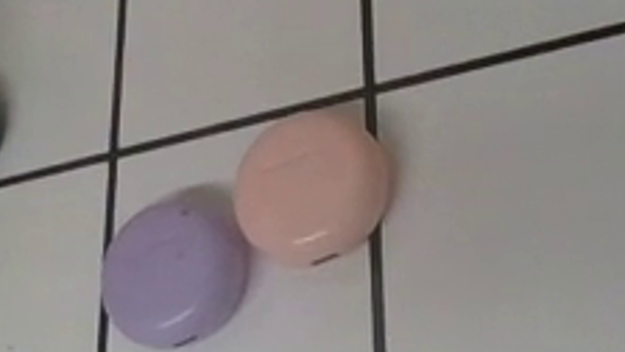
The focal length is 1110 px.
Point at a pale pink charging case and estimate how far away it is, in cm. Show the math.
Location: (313, 182)
Edges: (241, 222), (384, 151)
Span in the image = sqrt((384 - 241)^2 + (222 - 151)^2) = 160 px
Real span: about 4.8 cm
Distance = focal length * real span / span in the image = 1110 * 4.8 / 160 = 33.3 cm
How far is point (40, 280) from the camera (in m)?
0.403
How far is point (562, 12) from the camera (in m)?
0.330
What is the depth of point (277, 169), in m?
0.340
